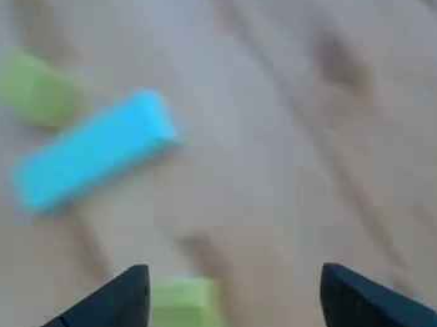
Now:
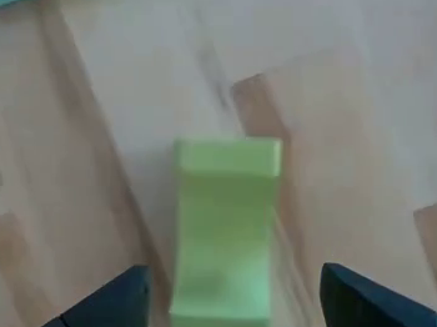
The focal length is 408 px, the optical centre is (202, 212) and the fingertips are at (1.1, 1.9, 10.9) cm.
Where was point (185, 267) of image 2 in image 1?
out of view
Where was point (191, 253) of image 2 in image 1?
out of view
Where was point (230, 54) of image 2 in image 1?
[187, 218]
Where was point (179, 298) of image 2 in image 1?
out of view
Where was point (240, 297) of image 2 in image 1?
out of view
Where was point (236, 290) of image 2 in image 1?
out of view
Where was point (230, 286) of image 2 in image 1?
out of view
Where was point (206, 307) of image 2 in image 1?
out of view
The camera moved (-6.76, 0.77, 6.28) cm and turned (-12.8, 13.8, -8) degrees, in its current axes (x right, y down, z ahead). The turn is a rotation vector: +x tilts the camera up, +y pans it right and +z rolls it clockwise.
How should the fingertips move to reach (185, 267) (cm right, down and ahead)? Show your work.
In image 1: out of view, so can't triangulate
Estimated depth ≈ 12.8 cm
Right of the camera = (x − centre x) × depth / focal length = (185 − 202) × 12.8 / 408 = -0.5 cm
Down from the camera = (y − centre y) × depth / focal length = (267 − 212) × 12.8 / 408 = 1.7 cm
From the fingertips = (right, down, depth) − fingertips = (-0.5, 1.7, 12.8) − (1.1, 1.9, 10.9) = (-1.6, -0.2, 1.9) cm
Between the fingers? no
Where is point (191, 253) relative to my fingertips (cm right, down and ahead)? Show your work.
In image 1: out of view, so can't triangulate
Estimated depth ≈ 12.7 cm
Right of the camera = (x − centre x) × depth / focal length = (191 − 202) × 12.7 / 408 = -0.3 cm
Down from the camera = (y − centre y) × depth / focal length = (253 − 212) × 12.7 / 408 = 1.3 cm
From the fingertips = (right, down, depth) − fingertips = (-0.3, 1.3, 12.7) − (1.1, 1.9, 10.9) = (-1.4, -0.6, 1.8) cm
Between the fingers? no
